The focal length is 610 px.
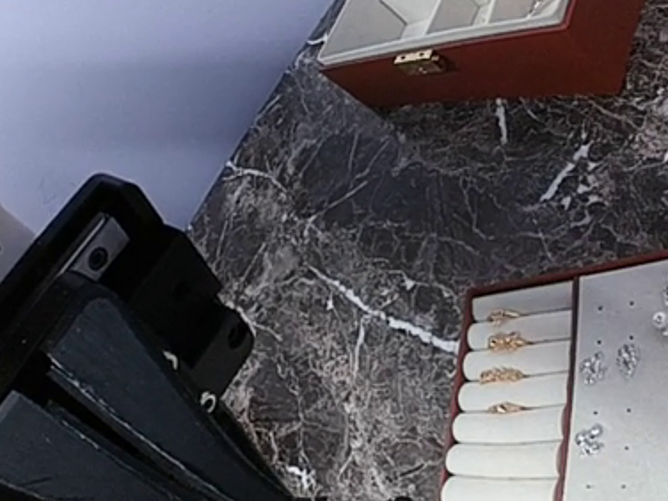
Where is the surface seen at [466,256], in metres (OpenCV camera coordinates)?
(0.074, 0.004, 0.336)

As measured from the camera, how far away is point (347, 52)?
0.450 metres

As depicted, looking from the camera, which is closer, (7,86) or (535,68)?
(535,68)

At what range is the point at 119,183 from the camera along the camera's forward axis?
14.6cm

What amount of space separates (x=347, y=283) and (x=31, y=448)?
12.32 inches

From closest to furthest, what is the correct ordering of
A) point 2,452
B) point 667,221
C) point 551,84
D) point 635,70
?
point 2,452
point 667,221
point 635,70
point 551,84

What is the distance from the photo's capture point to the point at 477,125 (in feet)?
1.227

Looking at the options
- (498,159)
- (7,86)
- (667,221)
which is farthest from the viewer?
(7,86)

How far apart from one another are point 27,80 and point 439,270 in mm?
503

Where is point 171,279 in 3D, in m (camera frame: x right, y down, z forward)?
(-0.043, 0.008, 0.156)

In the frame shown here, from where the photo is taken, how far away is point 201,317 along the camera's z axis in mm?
164

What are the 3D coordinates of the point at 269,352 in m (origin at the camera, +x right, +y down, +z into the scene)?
(-0.048, 0.075, 0.444)

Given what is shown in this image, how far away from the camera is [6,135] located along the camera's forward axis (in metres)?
0.601

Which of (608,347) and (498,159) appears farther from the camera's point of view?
(498,159)

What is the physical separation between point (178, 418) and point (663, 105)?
0.893 feet

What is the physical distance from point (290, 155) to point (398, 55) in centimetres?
20.7

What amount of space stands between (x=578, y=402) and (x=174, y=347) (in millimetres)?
157

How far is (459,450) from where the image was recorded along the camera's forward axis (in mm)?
256

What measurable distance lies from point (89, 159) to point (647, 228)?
0.587 m

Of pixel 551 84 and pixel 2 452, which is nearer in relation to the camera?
pixel 2 452

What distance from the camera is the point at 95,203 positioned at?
143mm

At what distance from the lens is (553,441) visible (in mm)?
225

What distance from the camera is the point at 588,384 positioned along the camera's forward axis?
222mm
